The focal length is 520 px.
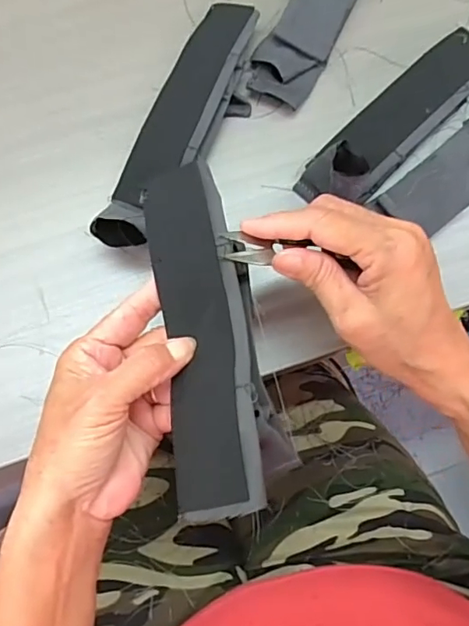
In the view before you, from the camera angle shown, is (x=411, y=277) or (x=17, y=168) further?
(x=17, y=168)

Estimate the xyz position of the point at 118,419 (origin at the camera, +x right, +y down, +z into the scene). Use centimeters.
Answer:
(-5.7, 5.1, 25.4)

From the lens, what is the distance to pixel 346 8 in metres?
0.405

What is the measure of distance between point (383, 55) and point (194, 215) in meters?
0.240

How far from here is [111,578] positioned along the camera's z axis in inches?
14.62

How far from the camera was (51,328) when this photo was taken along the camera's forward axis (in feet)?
1.177

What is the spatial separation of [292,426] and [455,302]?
0.563 ft

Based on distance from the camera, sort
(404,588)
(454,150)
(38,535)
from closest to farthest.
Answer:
(38,535) → (404,588) → (454,150)

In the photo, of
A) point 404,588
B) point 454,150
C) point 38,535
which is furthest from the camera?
point 454,150

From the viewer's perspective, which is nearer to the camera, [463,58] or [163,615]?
[163,615]

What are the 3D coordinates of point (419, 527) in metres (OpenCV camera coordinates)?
(0.135, 0.157, 0.390)

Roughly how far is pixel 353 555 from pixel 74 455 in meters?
0.229

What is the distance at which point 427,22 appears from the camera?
1.383ft

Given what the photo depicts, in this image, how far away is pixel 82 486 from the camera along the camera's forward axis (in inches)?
9.89

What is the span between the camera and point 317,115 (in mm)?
402

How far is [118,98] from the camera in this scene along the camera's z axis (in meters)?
0.393

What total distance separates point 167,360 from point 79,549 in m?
0.104

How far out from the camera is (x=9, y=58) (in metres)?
0.402

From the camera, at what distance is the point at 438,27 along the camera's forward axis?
1.374 ft

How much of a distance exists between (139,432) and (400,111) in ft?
0.965

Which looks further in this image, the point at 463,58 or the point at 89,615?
the point at 463,58

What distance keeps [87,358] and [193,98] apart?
214mm

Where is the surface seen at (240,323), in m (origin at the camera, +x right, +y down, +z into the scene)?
(0.003, 0.005, 0.275)
